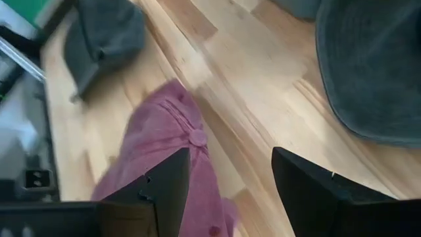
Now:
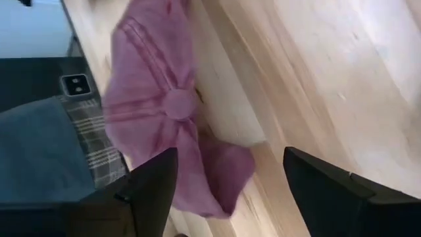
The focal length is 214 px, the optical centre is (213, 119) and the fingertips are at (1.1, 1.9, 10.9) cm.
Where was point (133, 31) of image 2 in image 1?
[164, 103]
